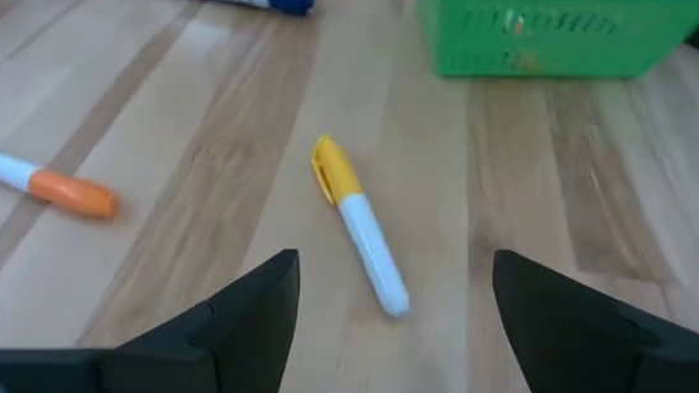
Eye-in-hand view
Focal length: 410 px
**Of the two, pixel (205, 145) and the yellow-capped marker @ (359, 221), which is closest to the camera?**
I'd say the yellow-capped marker @ (359, 221).

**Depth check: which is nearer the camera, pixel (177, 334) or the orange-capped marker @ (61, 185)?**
It looks like pixel (177, 334) is nearer.

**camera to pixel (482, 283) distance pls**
I'd say 0.157 m.

